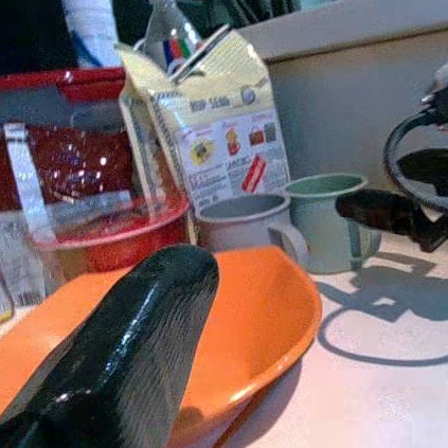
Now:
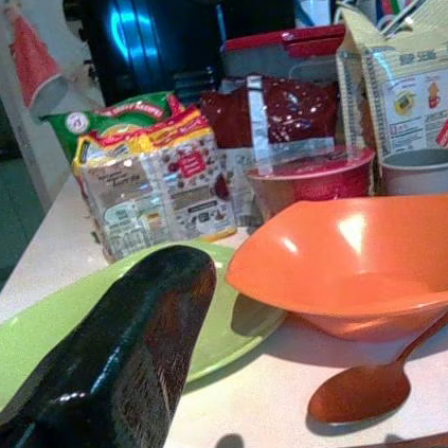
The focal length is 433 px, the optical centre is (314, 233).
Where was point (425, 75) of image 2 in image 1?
[221, 122]
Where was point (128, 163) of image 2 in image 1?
out of view
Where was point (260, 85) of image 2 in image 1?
[24, 135]
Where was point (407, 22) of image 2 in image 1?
[198, 67]
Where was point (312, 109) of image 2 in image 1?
[101, 160]
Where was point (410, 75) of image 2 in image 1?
[204, 122]
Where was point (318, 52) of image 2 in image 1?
[101, 96]
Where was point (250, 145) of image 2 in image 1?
[19, 208]
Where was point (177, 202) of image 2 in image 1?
out of view
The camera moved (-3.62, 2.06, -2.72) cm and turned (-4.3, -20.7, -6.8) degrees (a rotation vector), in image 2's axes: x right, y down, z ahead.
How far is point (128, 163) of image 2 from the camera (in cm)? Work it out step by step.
Match in image 1: out of view, so can't triangulate
Estimated depth ≈ 42.5 cm
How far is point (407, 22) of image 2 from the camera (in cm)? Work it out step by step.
Match in image 1: (198, 67)
Lens distortion: small
With the camera's turn undone = (198, 67) rotated by (4.3, 20.7, 6.8) degrees = (378, 29)
Disparity in x = 378 − 407 = -29 px
Pixels from centre = 378 − 314 = 64 px
Depth = (focal length × move right − pixels from centre × move ahead) ÷ disparity = (433 × (-3.62) − 64 × (-2.72)) ÷ (-29) = (-1567.46 − (-174.08)) ÷ (-29) = -1393.38 ÷ (-29) = 48.0 cm
